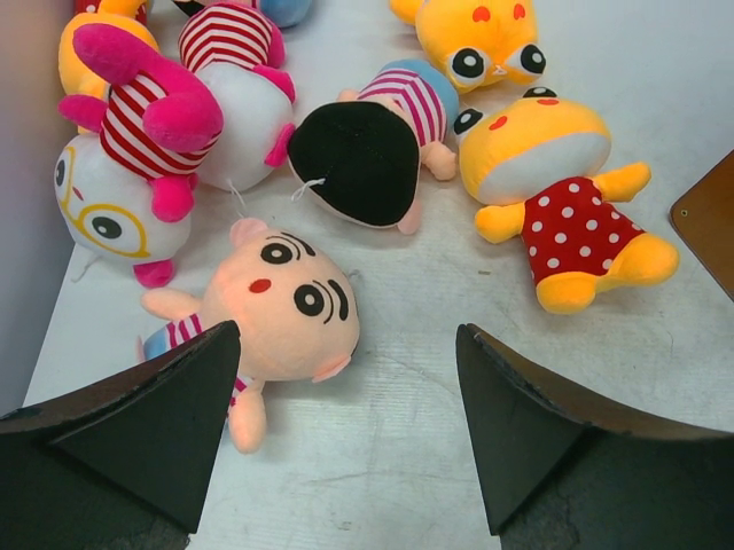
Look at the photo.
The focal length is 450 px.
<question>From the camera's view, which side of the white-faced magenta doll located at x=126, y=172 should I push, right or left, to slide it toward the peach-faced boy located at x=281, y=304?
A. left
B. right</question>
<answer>A</answer>
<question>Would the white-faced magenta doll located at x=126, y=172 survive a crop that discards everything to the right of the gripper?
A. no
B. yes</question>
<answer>B</answer>
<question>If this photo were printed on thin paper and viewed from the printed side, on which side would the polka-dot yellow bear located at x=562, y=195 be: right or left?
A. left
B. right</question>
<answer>B</answer>
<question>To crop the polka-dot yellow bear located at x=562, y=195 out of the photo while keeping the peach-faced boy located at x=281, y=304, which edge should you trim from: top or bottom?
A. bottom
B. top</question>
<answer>B</answer>
